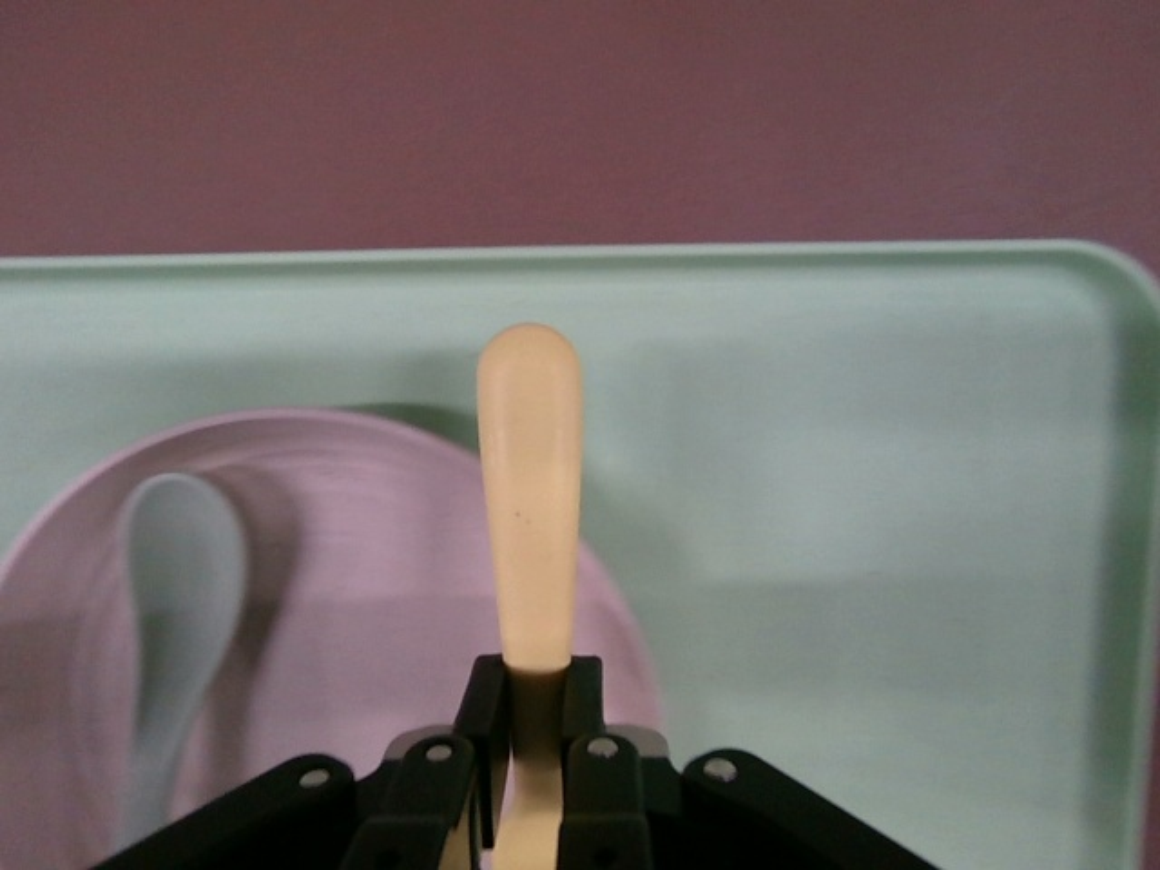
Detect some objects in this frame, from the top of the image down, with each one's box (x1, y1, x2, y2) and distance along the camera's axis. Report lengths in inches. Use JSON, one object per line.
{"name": "light green tray", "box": [0, 243, 1160, 870], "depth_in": 8.2}
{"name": "pink plate", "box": [0, 410, 660, 870], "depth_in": 8.4}
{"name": "gray spoon", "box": [116, 473, 248, 850], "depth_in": 8.0}

